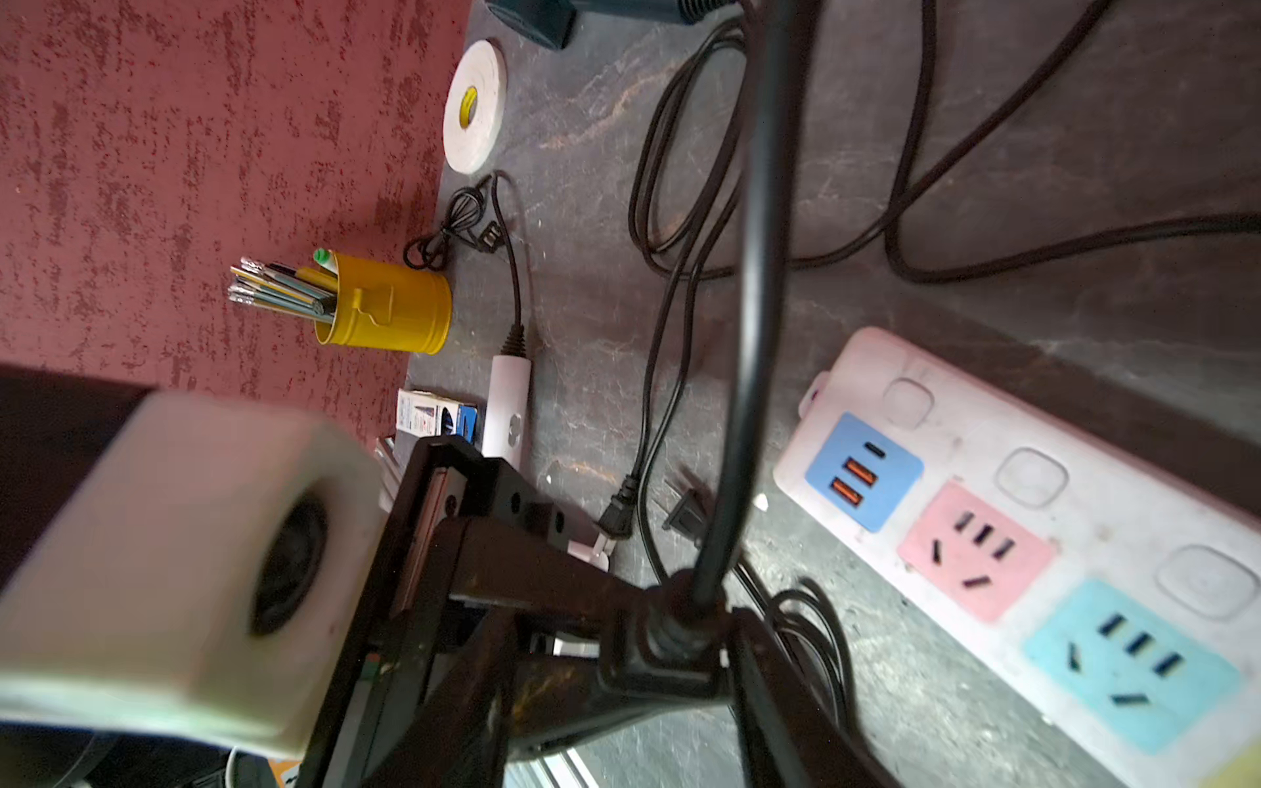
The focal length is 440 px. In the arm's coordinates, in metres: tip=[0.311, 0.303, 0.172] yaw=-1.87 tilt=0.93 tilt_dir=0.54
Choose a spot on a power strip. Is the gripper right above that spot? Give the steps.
Power strip: pixel (1084, 567)
Spot straight below the gripper: (625, 638)
Error right in the image ~ 0.070 m
Error up in the image ~ 0.003 m
Image right, in the arm's axes = (cos(yaw), sin(yaw)) = (cos(-1.87), sin(-1.87)) = (-0.295, -0.956)
Image up, in the arm's axes = (-sin(yaw), cos(yaw)) = (0.956, -0.295)
Move = error right * image right + error up * image up = 0.070 * (-0.295, -0.956) + 0.003 * (0.956, -0.295) = (-0.018, -0.068) m
Goal = tip + move = (0.311, 0.303) + (-0.018, -0.068) = (0.293, 0.235) m
Length of the move = sqrt((-0.018)**2 + (-0.068)**2) = 0.070 m
Lined up (within 0.02 m)? 0.070 >= 0.02, so no
